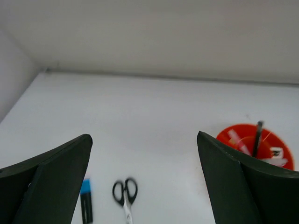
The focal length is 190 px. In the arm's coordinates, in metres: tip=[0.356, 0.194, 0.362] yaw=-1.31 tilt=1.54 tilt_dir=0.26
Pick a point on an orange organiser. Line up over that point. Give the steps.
Orange organiser: at (254, 145)
Spot straight below the gripper: (177, 212)
Gap right in the picture ≈ 0.164 m
Gap up in the picture ≈ 0.089 m
Picture right, in the arm's axes = (cos(yaw), sin(yaw)) = (cos(-1.31), sin(-1.31)) = (0.258, -0.966)
Picture up, in the arm's axes = (-sin(yaw), cos(yaw)) = (0.966, 0.258)
Move = gap right × picture right + gap up × picture up = 0.164 × (0.258, -0.966) + 0.089 × (0.966, 0.258) = (0.128, -0.135) m
Goal = tip + move = (0.356, 0.194) + (0.128, -0.135) = (0.484, 0.059) m
Distance to move = √(0.128² + (-0.135)²) = 0.186 m
Already lined up (within 0.02 m)? 0.186 ≥ 0.02, so no
